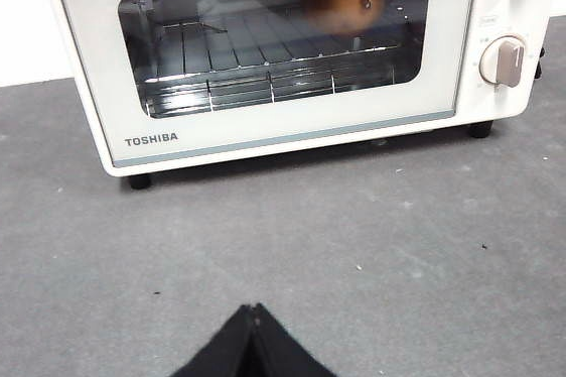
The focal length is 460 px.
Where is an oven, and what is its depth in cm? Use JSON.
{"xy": [195, 75], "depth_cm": 34.8}
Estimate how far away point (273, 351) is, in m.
0.099
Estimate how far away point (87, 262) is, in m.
0.332
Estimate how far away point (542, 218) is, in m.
0.321
